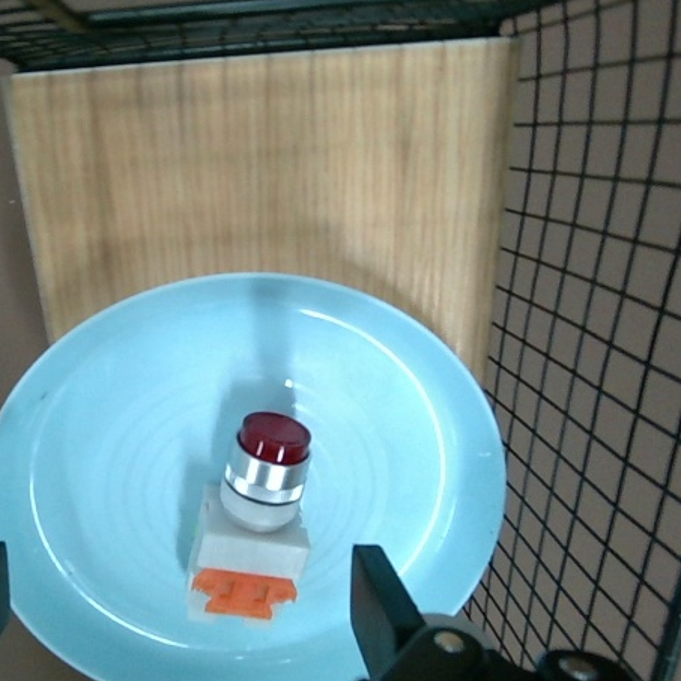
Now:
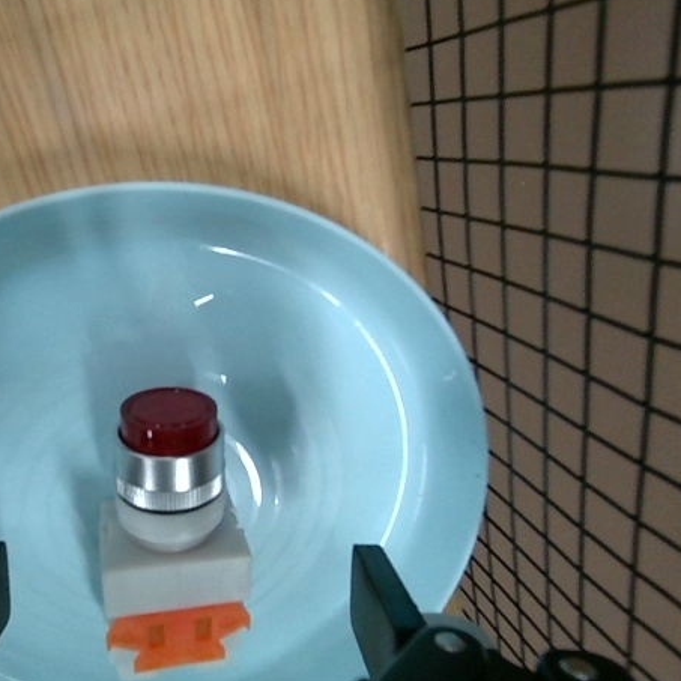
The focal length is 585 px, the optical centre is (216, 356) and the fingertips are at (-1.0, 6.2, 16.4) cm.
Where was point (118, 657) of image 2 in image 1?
[194, 598]
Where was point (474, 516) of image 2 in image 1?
[482, 563]
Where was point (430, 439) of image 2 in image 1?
[460, 496]
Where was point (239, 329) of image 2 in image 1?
[337, 385]
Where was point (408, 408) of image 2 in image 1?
[448, 469]
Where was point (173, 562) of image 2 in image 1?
[253, 538]
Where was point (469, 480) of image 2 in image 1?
[484, 534]
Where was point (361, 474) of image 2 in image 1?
[401, 509]
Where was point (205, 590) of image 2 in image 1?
[270, 564]
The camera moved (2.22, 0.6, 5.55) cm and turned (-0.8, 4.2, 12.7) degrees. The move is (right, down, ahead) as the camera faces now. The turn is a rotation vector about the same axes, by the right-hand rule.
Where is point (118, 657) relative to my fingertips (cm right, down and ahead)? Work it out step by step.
In image 1: (194, 598)
Lens distortion: small
Corrected for the turn = (194, 598) rotated by (0.8, -4.2, -12.7) degrees = (204, 593)
Parallax in x = 204 - 118 = 86 px
Pixels from centre = 204 - 216 = -12 px
Depth = (focal length * move right - pixels from centre * move ahead) / parallax = (585 * 2.22 - (-12) * 5.55) / 86 = (1298.7 - (-66.6)) / 86 = 1365.3 / 86 = 15.9 cm
Right of the camera = (x - centre x) * depth / focal length = (118 - 216) * 15.9 / 585 = -2.7 cm
Down from the camera = (y - centre y) * depth / focal length = (657 - 356) * 15.9 / 585 = 8.2 cm
From the fingertips = (right, down, depth) - fingertips = (-2.7, 8.2, 15.9) - (-1.0, 6.2, 16.4) = (-1.7, 2.0, -0.5) cm
Between the fingers? no
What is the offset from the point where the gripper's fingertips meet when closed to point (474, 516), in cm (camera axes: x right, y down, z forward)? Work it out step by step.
In image 1: (482, 563)
Lens distortion: small
Corrected for the turn = (482, 563) rotated by (0.8, -4.2, -12.7) degrees = (467, 491)
Parallax in y = 491 - 516 = -25 px
Pixels from centre = 491 - 356 = 135 px
Depth = (focal length * move down - pixels from centre * move ahead) / parallax = (585 * 0.6 - 135 * 5.55) / (-25) = (351 - 749.25) / (-25) = -398.25 / (-25) = 15.9 cm
Right of the camera = (x - centre x) * depth / focal length = (474 - 216) * 15.9 / 585 = 7.0 cm
Down from the camera = (y - centre y) * depth / focal length = (516 - 356) * 15.9 / 585 = 4.3 cm
From the fingertips = (right, down, depth) - fingertips = (7.0, 4.3, 15.9) - (-1.0, 6.2, 16.4) = (8.0, -1.9, -0.5) cm
Between the fingers? no
